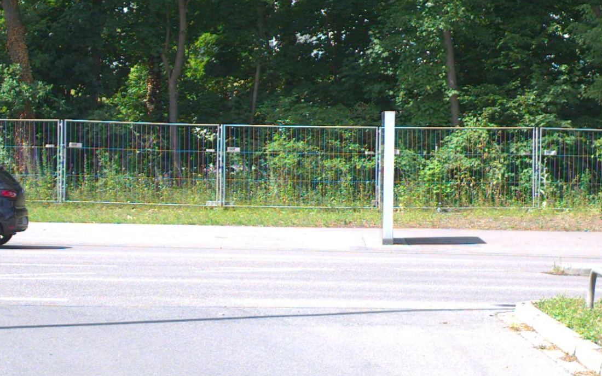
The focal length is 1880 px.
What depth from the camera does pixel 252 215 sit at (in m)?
39.7

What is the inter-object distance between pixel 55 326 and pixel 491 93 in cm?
2890

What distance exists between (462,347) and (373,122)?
97.8ft

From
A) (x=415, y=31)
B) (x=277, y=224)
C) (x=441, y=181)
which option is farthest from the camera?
(x=415, y=31)

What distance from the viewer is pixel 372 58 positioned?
46848mm

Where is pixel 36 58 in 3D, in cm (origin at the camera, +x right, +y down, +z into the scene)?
(-613, -299, 4362)

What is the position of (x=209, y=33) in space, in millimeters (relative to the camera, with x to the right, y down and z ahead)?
(-2400, -4022, 49255)

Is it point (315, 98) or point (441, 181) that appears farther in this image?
point (315, 98)

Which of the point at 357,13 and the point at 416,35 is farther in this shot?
the point at 357,13

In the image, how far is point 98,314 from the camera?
16.2 metres

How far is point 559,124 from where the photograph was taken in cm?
4260

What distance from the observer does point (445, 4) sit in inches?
1691

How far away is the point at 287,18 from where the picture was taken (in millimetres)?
45403

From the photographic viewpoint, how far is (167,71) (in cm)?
4967

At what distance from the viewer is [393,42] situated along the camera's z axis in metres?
44.6

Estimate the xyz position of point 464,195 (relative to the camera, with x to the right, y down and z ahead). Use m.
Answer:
(3.71, 0.17, 42.45)

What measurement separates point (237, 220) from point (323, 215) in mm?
2305

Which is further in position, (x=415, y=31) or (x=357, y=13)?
(x=415, y=31)

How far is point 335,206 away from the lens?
41475mm

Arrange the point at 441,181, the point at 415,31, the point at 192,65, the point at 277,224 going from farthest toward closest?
the point at 415,31 → the point at 192,65 → the point at 441,181 → the point at 277,224

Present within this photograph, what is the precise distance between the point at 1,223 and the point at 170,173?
1363cm

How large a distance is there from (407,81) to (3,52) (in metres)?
9.61

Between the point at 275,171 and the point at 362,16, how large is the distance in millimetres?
4885
